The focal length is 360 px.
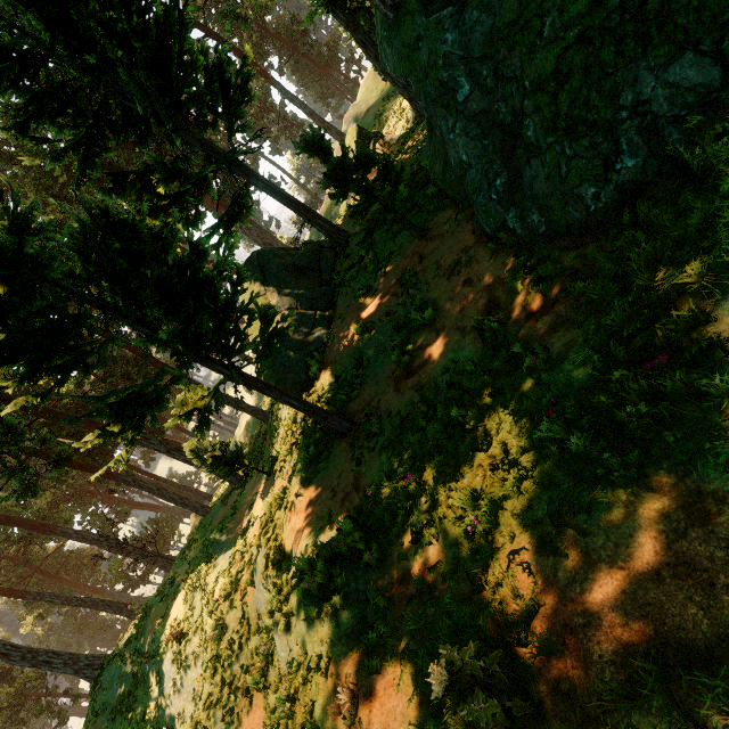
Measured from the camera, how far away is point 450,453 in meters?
5.31

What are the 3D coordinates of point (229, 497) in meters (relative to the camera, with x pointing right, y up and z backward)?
(-8.08, -7.94, -21.81)

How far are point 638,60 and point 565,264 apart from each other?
2.16 meters

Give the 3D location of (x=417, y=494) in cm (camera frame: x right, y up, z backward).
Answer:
(79, -193, -540)

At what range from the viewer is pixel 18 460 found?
22.0 metres

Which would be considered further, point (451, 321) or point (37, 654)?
point (37, 654)

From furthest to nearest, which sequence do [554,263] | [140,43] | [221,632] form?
1. [221,632]
2. [140,43]
3. [554,263]

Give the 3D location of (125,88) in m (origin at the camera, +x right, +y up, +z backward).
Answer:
(-8.03, 9.29, -12.26)

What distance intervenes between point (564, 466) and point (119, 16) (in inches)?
471

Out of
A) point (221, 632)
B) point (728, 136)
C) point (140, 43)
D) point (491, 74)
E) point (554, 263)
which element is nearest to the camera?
point (728, 136)

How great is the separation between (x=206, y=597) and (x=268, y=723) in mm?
7227

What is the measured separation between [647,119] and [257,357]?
289 inches

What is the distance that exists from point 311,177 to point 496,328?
84.2m

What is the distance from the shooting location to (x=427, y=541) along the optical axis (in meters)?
4.83

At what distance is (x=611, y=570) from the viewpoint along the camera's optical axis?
2928 millimetres

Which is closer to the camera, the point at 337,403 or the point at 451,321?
the point at 451,321

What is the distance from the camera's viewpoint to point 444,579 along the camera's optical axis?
13.9ft

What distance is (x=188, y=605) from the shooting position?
49.5ft

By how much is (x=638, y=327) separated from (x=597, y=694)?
3.00 meters

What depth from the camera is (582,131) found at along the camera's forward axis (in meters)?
4.50

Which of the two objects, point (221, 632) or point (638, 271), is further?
point (221, 632)

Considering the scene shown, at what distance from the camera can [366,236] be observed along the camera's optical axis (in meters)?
9.19

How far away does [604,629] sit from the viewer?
2.69 m
